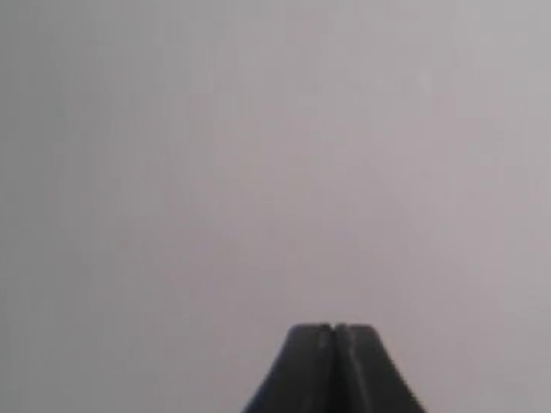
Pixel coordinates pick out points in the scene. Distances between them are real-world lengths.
Straight-line distance, pixel (516, 105) to pixel (447, 345): 25.1 centimeters.
The distance of pixel (397, 71) from pixel (317, 130) is about 10.0 centimeters.
Judging by eye, pixel (516, 105) is 73.4 centimeters from the camera.
The camera sees pixel (220, 71) at a depth of 73.0 centimeters.
From where the picture was taken, pixel (447, 345) is about 73.2 centimeters away.
The photo places pixel (191, 335) at a depth of 72.2 centimeters.
